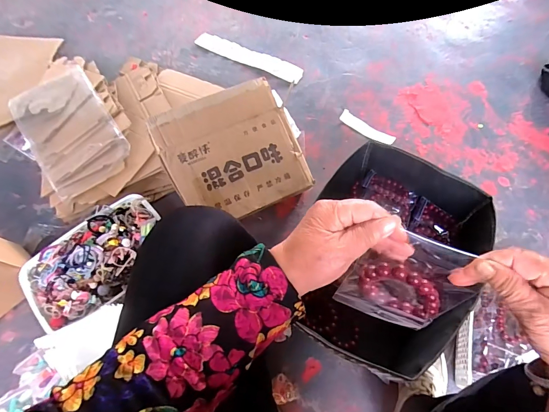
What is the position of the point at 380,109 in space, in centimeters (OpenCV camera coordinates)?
(32.5, -29.4, 98.4)

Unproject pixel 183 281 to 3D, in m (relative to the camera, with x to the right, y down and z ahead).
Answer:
(-0.095, 0.079, 0.356)

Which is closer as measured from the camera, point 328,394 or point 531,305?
point 531,305

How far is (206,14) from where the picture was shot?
121.2 centimetres

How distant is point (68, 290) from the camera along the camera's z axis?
2.266 ft

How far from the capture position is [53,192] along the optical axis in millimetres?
832

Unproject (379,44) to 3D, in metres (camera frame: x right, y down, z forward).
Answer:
(0.367, -0.559, 1.116)

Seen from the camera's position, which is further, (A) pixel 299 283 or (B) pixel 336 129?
(B) pixel 336 129

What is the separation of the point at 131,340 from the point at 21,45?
48.18 inches

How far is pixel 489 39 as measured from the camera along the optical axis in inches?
43.41

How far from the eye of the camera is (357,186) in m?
0.820

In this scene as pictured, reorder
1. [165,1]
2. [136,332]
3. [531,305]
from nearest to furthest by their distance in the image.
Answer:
1. [531,305]
2. [136,332]
3. [165,1]

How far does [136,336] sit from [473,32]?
54.34 inches

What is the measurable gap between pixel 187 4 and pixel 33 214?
896 millimetres

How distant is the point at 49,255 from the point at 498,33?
4.943 feet

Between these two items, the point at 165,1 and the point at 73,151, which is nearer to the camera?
the point at 73,151

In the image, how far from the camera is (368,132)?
0.954 meters

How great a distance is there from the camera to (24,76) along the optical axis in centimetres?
108.8

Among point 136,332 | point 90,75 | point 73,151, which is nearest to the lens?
point 136,332

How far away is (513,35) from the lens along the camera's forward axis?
3.610 feet

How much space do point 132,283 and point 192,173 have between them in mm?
377

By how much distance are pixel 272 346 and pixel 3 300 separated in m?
0.606

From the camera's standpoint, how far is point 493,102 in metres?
0.971
